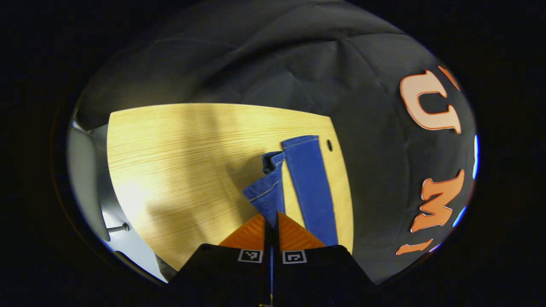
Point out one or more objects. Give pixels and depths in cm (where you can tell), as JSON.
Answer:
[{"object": "pale chair", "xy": [83, 179]}, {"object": "lifted cuff", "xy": [268, 194]}, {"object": "light wooden table", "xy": [179, 153], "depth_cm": 16.9}]

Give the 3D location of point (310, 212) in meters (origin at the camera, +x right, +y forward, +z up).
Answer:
(0.111, 0.353, -0.188)

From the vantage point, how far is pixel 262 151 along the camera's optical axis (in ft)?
0.944

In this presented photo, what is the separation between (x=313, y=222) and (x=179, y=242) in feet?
1.167

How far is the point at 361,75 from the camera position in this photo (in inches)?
17.55

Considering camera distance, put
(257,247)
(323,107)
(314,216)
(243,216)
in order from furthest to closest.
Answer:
(323,107) > (314,216) > (243,216) > (257,247)

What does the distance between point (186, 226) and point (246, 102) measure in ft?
2.876

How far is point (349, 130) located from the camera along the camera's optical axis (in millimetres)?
614

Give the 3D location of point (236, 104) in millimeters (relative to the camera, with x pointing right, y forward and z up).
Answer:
(-77, 264, 124)

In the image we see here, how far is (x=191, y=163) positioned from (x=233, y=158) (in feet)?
0.254

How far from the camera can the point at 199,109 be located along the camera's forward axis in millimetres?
203

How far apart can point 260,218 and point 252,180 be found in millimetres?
133

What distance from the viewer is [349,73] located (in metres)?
0.484

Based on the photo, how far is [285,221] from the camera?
11.7 cm

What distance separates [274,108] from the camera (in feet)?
1.164

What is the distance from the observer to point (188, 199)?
0.162m

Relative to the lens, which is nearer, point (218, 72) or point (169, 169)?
point (169, 169)

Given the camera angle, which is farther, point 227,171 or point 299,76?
point 299,76
